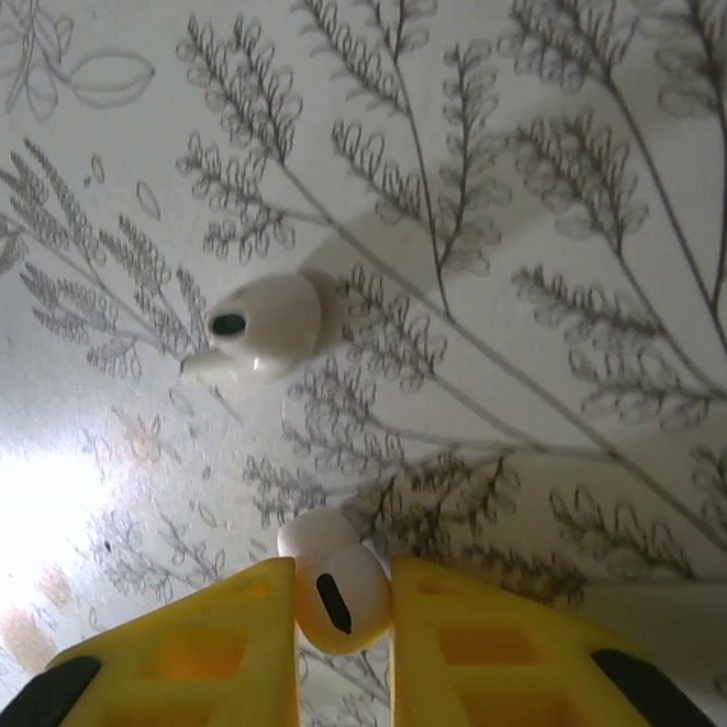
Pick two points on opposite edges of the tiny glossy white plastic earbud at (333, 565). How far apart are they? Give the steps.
Real span ≈ 2.2 cm
Endpoints: (318, 510), (356, 650)
Span in the image = √((356 − 318)² + (650 − 510)²) = 145 px
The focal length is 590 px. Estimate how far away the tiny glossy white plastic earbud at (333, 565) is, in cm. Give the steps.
Depth = focal length × real span ÷ span in the image = 590 × 2.2 ÷ 145 = 9.0 cm
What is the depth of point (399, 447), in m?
0.09
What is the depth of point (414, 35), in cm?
7.1
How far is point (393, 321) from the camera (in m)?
0.08
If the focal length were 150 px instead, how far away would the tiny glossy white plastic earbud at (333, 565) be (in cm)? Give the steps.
Depth = focal length × real span ÷ span in the image = 150 × 2.2 ÷ 145 = 2.3 cm
